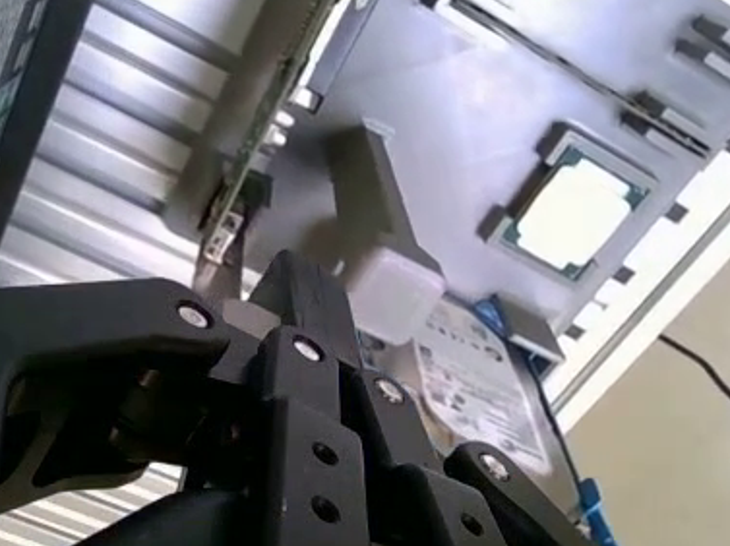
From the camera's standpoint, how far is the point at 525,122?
1.199 ft

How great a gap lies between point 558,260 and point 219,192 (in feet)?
0.554

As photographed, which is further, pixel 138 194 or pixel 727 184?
pixel 727 184

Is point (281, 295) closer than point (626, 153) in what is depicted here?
Yes

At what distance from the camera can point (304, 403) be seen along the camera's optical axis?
102 mm

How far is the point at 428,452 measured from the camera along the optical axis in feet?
0.372

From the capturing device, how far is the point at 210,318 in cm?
11.3

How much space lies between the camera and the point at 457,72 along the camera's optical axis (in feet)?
1.153

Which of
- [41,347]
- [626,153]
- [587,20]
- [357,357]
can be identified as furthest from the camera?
[626,153]

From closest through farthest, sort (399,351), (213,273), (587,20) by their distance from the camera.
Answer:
1. (213,273)
2. (399,351)
3. (587,20)

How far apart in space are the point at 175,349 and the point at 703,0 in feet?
1.070

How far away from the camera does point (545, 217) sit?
0.373m

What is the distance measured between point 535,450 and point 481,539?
23.8 centimetres

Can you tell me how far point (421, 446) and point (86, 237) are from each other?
0.995 ft

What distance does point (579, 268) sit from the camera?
39.1 centimetres

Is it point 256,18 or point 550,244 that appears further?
point 550,244

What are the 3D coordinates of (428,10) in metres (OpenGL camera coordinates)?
(0.026, 0.111, -0.338)

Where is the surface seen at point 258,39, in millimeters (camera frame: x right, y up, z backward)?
(-47, 102, -338)

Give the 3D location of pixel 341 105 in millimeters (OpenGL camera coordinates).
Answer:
(-11, 75, -352)

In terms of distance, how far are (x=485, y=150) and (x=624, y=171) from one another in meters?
0.064

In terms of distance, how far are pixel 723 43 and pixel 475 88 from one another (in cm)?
9.9

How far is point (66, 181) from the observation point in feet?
1.181

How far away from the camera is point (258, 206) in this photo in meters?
0.334
